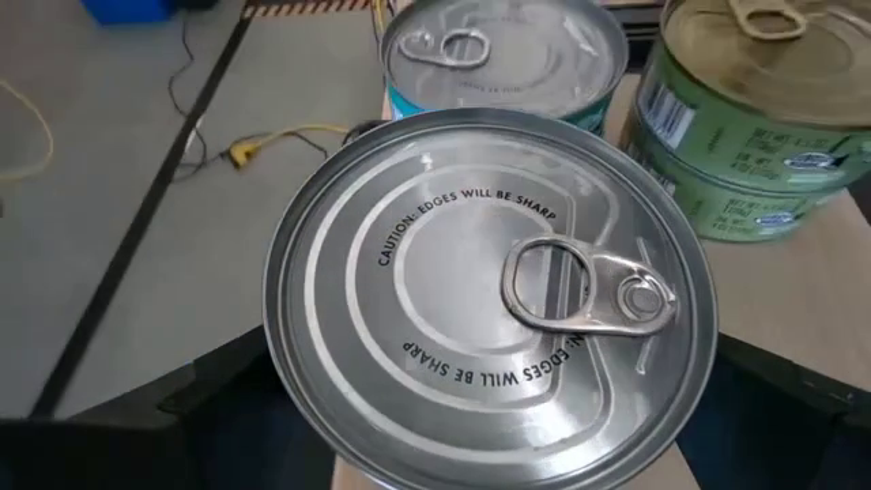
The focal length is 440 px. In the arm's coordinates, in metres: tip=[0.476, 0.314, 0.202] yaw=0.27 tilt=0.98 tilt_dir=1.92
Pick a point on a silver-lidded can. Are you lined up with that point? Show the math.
Silver-lidded can: pixel (491, 294)
Going straight down, the gripper lands at: (480, 326)
Gap right in the image ≈ 0.003 m
Gap up in the image ≈ -0.007 m (measured in the arm's xy plane; from this camera angle, the point appears above the landing spot)
Image right, in the arm's axes = (cos(yaw), sin(yaw)) = (cos(0.27), sin(0.27)) = (0.964, 0.267)
Image up, in the arm's axes = (-sin(yaw), cos(yaw)) = (-0.267, 0.964)
Move = gap right × image right + gap up × image up = 0.003 × (0.964, 0.267) + (-0.007) × (-0.267, 0.964) = (0.005, -0.006) m
Goal = tip + move = (0.476, 0.314) + (0.005, -0.006) = (0.481, 0.308) m
Length of the move = √(0.005² + (-0.006)²) = 0.008 m
Lined up (within 0.02 m)? 0.008 < 0.02, so yes
